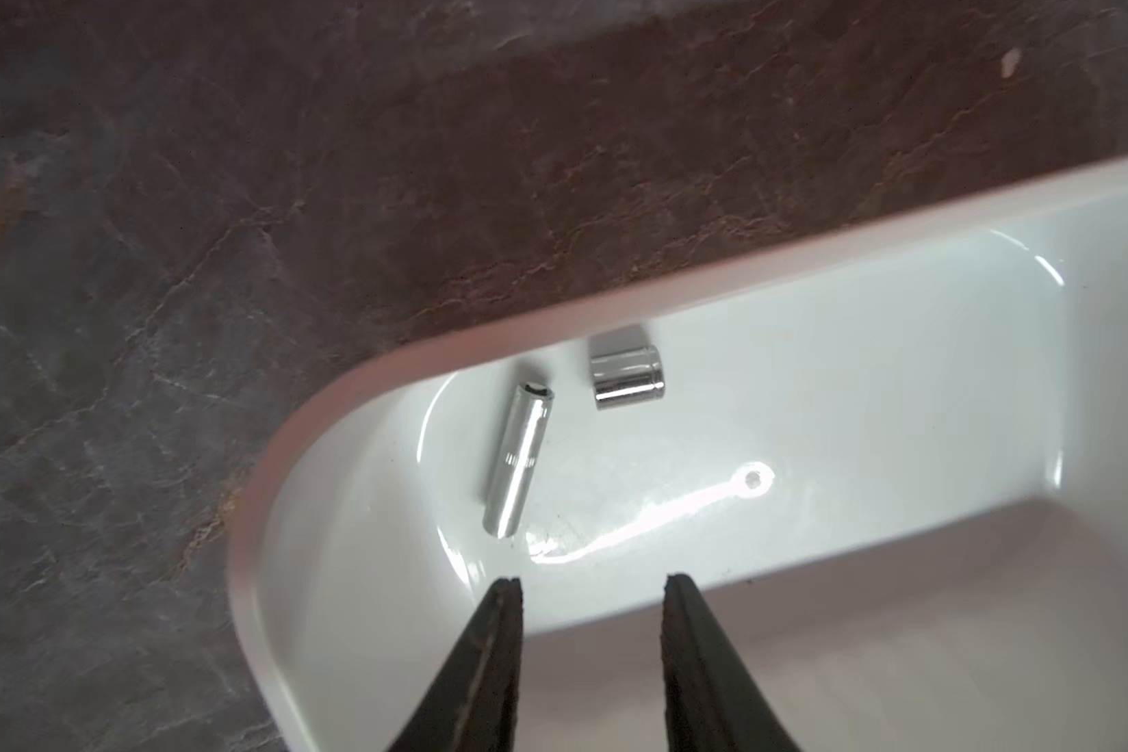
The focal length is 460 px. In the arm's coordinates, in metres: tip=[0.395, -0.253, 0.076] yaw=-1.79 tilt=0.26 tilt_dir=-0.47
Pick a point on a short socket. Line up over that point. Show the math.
Short socket: pixel (626, 378)
Spot straight below the gripper: (580, 460)
Offset right in the picture ≈ 0.014 m
Offset up in the picture ≈ 0.028 m
Picture right, in the arm's axes = (cos(yaw), sin(yaw)) = (cos(-1.79), sin(-1.79)) = (-0.217, -0.976)
Picture up, in the arm's axes = (-sin(yaw), cos(yaw)) = (0.976, -0.217)
Move = offset right × picture right + offset up × picture up = 0.014 × (-0.217, -0.976) + 0.028 × (0.976, -0.217) = (0.024, -0.020) m
Target = tip + move = (0.395, -0.253) + (0.024, -0.020) = (0.419, -0.273) m
Length of the move = √(0.024² + (-0.020)²) = 0.031 m
Already lined up (within 0.02 m)? 0.031 ≥ 0.02, so no
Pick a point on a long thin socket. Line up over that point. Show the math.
Long thin socket: pixel (515, 460)
Spot straight below the gripper: (580, 460)
Offset right in the picture ≈ -0.020 m
Offset up in the picture ≈ 0.004 m
Picture right, in the arm's axes = (cos(yaw), sin(yaw)) = (cos(-1.79), sin(-1.79)) = (-0.217, -0.976)
Picture up, in the arm's axes = (-sin(yaw), cos(yaw)) = (0.976, -0.217)
Move = offset right × picture right + offset up × picture up = -0.020 × (-0.217, -0.976) + 0.004 × (0.976, -0.217) = (0.008, 0.019) m
Target = tip + move = (0.395, -0.253) + (0.008, 0.019) = (0.403, -0.234) m
Length of the move = √(0.008² + 0.019²) = 0.021 m
Already lined up (within 0.02 m)? 0.021 ≥ 0.02, so no
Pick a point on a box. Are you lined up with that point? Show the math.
Box: pixel (336, 401)
Spot straight below the gripper: (580, 460)
Offset right in the picture ≈ -0.044 m
Offset up in the picture ≈ 0.043 m
Picture right, in the arm's axes = (cos(yaw), sin(yaw)) = (cos(-1.79), sin(-1.79)) = (-0.217, -0.976)
Picture up, in the arm's axes = (-sin(yaw), cos(yaw)) = (0.976, -0.217)
Move = offset right × picture right + offset up × picture up = -0.044 × (-0.217, -0.976) + 0.043 × (0.976, -0.217) = (0.052, 0.034) m
Target = tip + move = (0.395, -0.253) + (0.052, 0.034) = (0.447, -0.219) m
Length of the move = √(0.052² + 0.034²) = 0.062 m
Lined up (within 0.02 m)? 0.062 ≥ 0.02, so no
